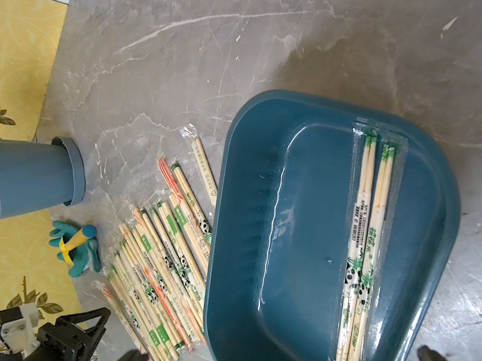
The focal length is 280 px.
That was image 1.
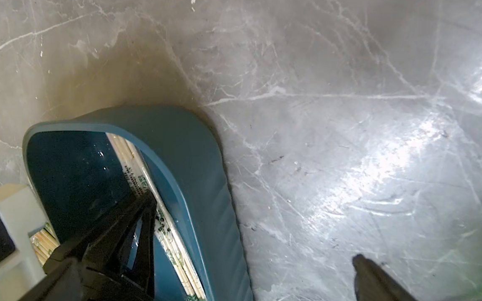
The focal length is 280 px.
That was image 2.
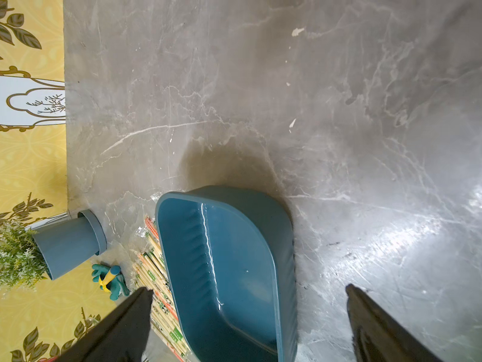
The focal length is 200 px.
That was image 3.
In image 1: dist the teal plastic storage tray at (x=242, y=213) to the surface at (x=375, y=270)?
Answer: 11.9 centimeters
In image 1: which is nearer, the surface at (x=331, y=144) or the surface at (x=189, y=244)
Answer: The surface at (x=331, y=144)
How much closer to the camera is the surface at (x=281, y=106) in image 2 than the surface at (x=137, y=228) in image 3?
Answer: 26.4 centimeters
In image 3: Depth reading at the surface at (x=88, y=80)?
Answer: 38.8 centimeters
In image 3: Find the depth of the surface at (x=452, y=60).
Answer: 12.4 centimeters
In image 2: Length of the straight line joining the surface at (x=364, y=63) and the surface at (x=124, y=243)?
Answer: 20.4 centimeters
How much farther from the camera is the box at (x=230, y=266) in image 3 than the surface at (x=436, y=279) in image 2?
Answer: 8.5 centimeters
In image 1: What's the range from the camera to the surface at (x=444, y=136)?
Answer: 17.7 centimeters
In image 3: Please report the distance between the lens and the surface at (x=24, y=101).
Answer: 45.3 centimeters
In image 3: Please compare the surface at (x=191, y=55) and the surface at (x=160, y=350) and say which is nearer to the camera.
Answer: The surface at (x=191, y=55)
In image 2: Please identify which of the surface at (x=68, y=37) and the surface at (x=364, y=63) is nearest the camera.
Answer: The surface at (x=364, y=63)
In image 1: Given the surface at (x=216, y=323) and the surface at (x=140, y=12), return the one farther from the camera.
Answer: The surface at (x=140, y=12)
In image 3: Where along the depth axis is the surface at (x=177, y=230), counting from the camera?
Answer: 26.6 centimeters
